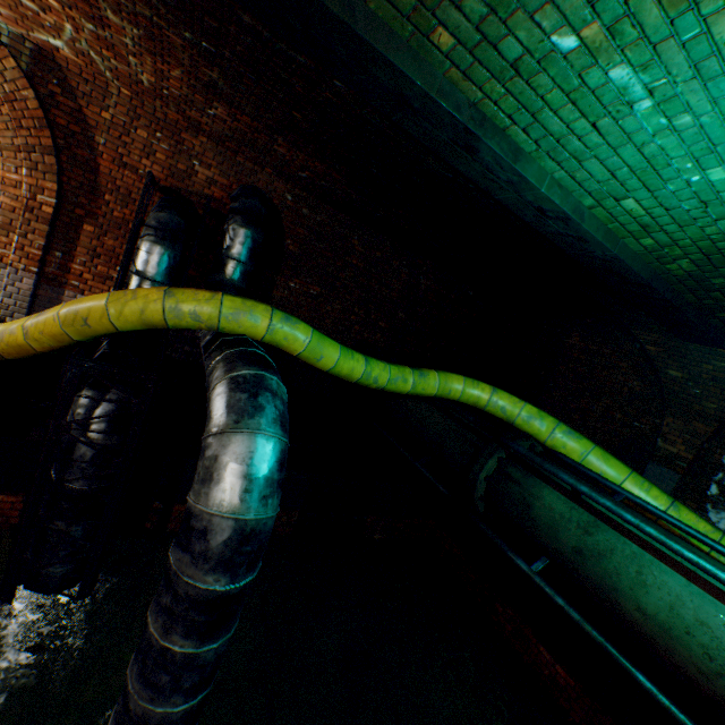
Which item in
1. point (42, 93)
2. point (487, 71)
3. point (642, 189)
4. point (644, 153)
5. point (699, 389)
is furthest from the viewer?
point (699, 389)

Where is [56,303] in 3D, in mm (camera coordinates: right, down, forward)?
(-4870, -945, 5762)

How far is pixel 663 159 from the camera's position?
2.56m

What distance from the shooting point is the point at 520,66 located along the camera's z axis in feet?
7.16

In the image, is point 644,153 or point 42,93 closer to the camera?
point 644,153

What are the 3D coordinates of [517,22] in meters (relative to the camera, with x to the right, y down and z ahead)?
(0.83, -1.83, 1.95)

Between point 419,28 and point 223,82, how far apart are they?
3.45 m

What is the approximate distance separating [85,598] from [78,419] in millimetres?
2124

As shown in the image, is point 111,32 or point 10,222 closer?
point 111,32

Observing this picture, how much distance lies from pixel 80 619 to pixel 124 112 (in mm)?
6766

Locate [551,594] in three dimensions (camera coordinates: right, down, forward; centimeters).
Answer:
(187, 230, 360)

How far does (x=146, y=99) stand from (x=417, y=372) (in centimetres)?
568

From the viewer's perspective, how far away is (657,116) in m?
2.26

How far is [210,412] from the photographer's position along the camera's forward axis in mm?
2697

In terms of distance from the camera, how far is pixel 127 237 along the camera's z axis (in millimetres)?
5902

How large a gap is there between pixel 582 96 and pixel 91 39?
5.71m

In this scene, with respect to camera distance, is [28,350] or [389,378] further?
[389,378]

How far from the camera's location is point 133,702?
8.24 feet

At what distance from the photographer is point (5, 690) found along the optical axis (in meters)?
3.88

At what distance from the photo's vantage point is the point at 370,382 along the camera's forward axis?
4906mm

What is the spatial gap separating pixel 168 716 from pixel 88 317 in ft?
10.7

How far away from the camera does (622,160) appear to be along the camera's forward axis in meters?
2.67

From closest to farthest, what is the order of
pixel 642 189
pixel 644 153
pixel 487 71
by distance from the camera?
pixel 487 71, pixel 644 153, pixel 642 189
